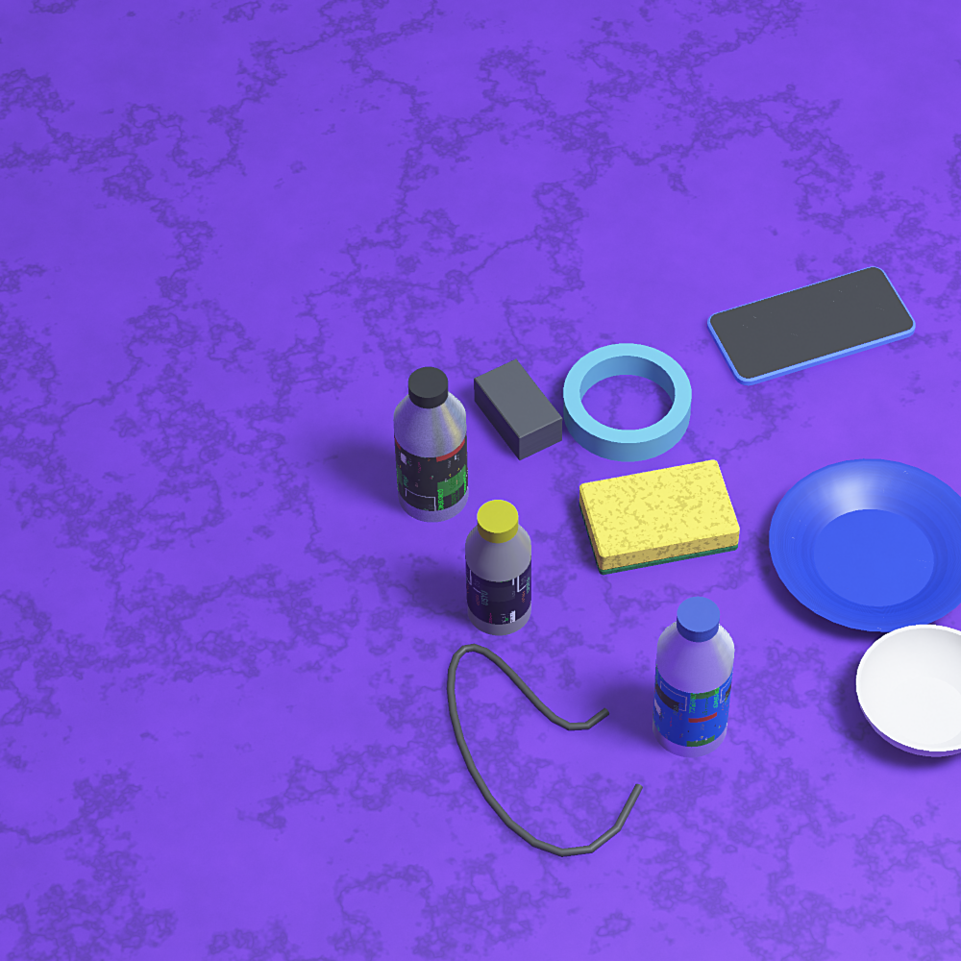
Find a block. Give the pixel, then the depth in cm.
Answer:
[518,409], 227.5 cm

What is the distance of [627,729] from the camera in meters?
2.131

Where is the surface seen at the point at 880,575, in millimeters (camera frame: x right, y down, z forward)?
(306, 72, 2206)

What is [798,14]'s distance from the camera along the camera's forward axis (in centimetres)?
258.0

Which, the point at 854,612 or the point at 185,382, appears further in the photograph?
the point at 185,382

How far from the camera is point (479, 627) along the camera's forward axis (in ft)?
7.162

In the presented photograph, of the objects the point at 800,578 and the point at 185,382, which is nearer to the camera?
the point at 800,578

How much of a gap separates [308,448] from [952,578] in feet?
1.688

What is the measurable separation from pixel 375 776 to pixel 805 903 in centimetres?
32.5

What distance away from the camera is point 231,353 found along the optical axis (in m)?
2.354

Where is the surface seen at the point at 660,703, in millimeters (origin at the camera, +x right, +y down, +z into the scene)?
(130, 161, 2082)

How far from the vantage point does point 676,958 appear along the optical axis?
2.017 meters

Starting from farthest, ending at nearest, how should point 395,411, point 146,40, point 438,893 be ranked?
point 146,40, point 395,411, point 438,893

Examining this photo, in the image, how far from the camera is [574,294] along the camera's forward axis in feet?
7.828

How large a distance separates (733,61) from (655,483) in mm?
494

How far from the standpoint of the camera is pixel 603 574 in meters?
2.213

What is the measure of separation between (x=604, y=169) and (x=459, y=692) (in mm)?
543

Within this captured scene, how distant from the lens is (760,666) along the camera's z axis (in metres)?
2.163
